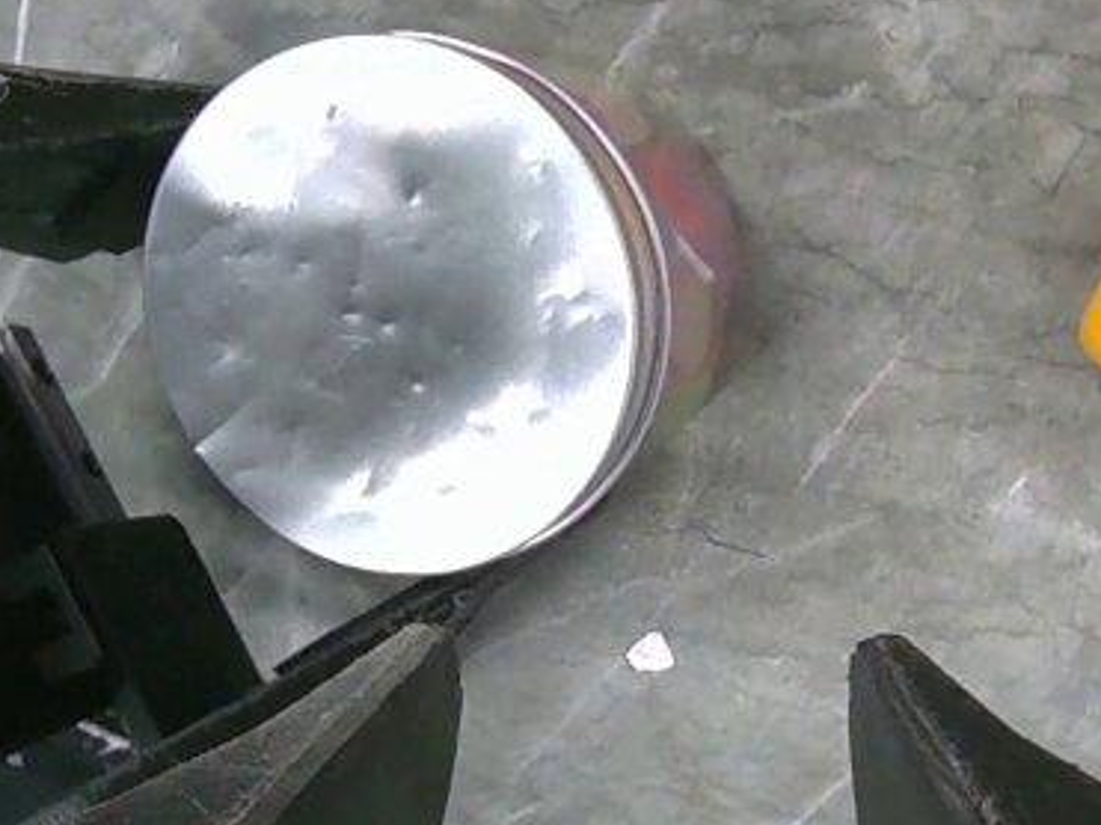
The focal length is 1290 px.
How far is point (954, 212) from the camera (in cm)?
23.4
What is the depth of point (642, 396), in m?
0.193
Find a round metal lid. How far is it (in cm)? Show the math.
Position in the image: (396, 321)
Opposite edges: (307, 44), (479, 562)
Size in the image = √((479 - 307)² + (562 - 44)²) = 546 px
Physical size ≈ 8.1 cm
Depth = focal length · physical size / size in the image = 1290 · 8.1 / 546 = 19.1 cm
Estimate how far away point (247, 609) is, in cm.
29.6
